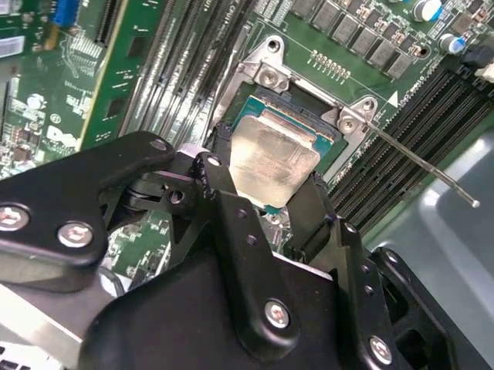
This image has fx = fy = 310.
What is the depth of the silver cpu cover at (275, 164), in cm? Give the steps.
True size ≈ 4.0 cm
Endpoints: (231, 141), (304, 180)
Size in the image = √((304 − 231)² + (180 − 141)²) = 83 px
Depth = focal length × true size ÷ size in the image = 310 × 4.0 ÷ 83 = 14.9 cm
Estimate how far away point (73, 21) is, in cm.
13.6
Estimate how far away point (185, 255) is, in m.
0.094
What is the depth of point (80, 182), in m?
0.073
